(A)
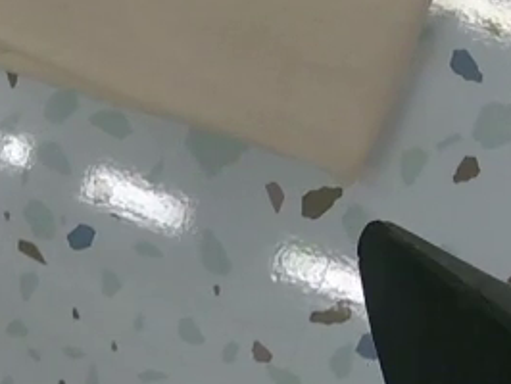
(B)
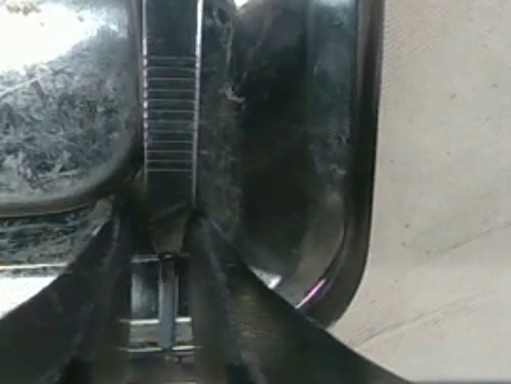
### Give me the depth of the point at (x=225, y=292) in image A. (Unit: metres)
0.356 m.

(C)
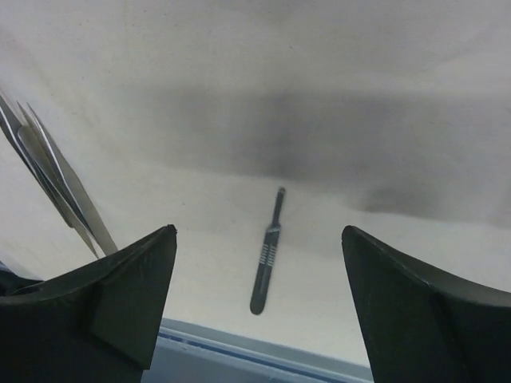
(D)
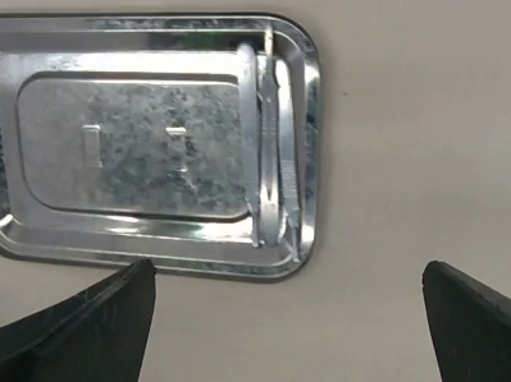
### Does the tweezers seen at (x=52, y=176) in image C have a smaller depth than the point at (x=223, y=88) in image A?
Yes.

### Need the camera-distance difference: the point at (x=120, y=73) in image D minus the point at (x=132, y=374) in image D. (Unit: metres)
0.198 m.

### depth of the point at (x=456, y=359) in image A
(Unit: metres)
0.109 m.

